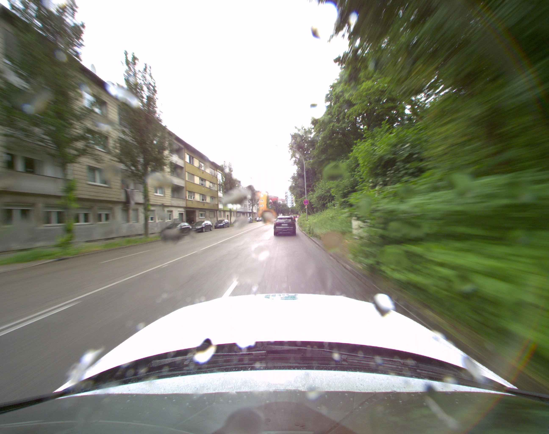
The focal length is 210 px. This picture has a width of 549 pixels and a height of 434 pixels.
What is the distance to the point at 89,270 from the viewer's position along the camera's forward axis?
6.87 m

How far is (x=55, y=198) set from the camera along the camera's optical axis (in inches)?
536

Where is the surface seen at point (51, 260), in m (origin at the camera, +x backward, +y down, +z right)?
(-9.04, 1.93, -9.98)

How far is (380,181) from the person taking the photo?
38.3ft

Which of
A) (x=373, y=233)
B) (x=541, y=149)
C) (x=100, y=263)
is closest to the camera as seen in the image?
(x=373, y=233)

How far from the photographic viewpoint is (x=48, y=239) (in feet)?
43.2

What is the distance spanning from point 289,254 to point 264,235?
8.96m

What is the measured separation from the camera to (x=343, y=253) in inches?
305

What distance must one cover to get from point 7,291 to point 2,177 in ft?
35.1

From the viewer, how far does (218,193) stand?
45981mm

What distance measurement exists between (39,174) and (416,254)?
70.4ft

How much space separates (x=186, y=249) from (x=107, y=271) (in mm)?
4070

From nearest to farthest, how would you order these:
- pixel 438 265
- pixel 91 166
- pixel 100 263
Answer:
pixel 438 265, pixel 100 263, pixel 91 166

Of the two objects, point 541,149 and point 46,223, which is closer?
point 541,149

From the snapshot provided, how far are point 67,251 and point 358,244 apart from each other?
13.8 metres

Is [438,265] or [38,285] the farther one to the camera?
[38,285]

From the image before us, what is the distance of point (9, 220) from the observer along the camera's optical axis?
11651 mm

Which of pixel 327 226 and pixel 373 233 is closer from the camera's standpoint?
pixel 373 233

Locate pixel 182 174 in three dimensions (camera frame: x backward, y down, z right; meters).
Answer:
(-30.90, -6.07, -14.44)

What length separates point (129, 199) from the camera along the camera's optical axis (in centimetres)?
1957

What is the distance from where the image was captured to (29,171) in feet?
47.1

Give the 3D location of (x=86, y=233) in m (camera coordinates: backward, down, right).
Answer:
(-15.72, 1.32, -14.69)

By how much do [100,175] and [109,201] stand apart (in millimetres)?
2249
